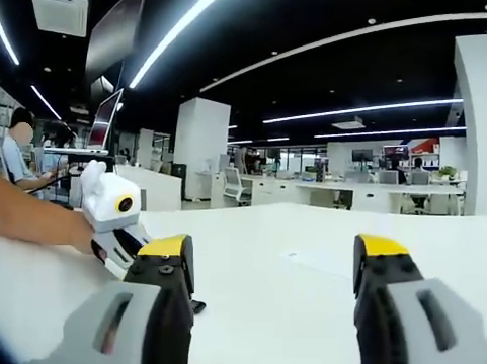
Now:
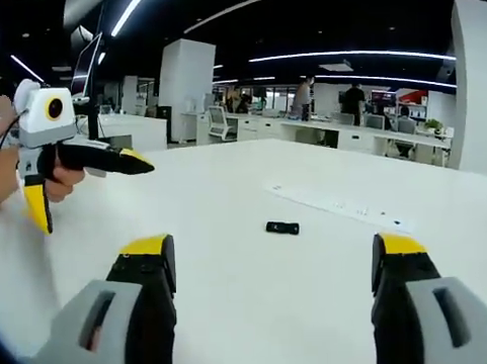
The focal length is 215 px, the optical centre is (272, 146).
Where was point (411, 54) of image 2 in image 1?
[420, 103]
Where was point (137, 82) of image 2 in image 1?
[152, 136]
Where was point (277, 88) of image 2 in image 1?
[291, 149]
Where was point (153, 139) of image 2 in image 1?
[167, 195]
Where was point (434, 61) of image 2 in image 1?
[443, 106]
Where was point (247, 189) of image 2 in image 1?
[263, 253]
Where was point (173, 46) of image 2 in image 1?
[189, 104]
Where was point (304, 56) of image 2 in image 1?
[317, 115]
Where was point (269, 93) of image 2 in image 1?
[284, 154]
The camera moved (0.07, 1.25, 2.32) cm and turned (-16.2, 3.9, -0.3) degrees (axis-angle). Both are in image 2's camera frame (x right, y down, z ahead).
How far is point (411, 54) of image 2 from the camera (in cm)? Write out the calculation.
Match in image 1: (420, 103)
Lens distortion: too large to triangulate
Estimated depth ~ 352.4 cm
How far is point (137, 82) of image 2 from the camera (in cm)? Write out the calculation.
Match in image 1: (152, 136)
Lens distortion: too large to triangulate
Estimated depth ~ 468.4 cm
